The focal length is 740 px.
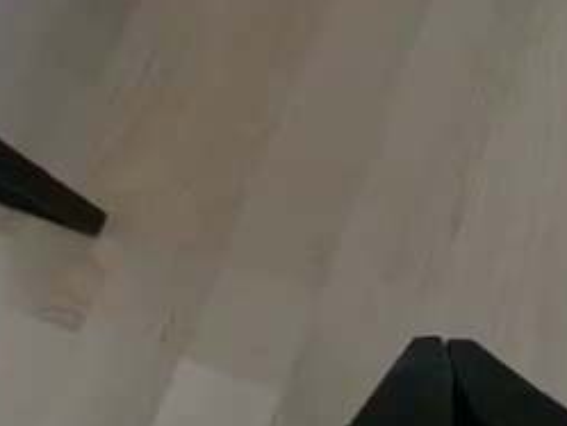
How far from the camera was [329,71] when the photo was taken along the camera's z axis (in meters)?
0.327

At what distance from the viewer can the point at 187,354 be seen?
293 mm

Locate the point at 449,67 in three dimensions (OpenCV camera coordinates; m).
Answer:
(0.073, -0.063, 0.317)

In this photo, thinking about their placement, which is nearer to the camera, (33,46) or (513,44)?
(513,44)

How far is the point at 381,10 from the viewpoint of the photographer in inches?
13.13

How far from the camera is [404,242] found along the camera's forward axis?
0.960 feet

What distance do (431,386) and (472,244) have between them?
21.0cm

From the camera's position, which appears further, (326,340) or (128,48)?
(128,48)

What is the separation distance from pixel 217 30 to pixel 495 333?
0.601 feet

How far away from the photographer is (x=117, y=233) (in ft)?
1.040

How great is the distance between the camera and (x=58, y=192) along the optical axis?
29.2 centimetres

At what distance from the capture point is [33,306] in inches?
12.30

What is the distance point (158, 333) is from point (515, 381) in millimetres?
227

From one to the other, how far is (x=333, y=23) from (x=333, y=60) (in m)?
0.019

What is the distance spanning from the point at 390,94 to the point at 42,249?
16.0 cm

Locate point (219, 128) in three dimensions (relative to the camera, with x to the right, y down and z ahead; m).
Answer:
(-0.026, -0.036, 0.326)

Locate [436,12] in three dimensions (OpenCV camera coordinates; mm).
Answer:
(69, -90, 328)

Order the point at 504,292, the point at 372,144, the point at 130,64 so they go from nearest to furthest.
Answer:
1. the point at 504,292
2. the point at 372,144
3. the point at 130,64

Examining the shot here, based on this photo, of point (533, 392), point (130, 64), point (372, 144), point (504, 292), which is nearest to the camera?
point (533, 392)

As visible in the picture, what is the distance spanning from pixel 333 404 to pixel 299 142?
111 mm

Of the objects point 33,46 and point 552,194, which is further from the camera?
point 33,46

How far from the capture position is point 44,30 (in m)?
0.361

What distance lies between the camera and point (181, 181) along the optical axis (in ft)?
1.051
